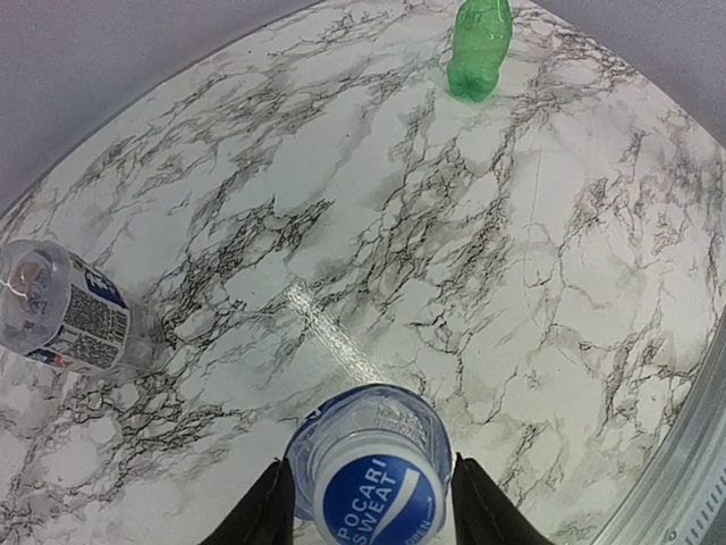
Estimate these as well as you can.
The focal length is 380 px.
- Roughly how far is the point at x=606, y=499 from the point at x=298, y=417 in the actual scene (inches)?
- Around 10.6 in.
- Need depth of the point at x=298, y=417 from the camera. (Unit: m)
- Around 0.278 m.
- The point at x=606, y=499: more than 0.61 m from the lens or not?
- No.
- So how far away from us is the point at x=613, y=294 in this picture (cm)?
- Around 31.5 cm.
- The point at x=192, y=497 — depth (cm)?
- Around 25.0 cm.
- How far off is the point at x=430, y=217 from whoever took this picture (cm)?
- Around 34.2 cm.
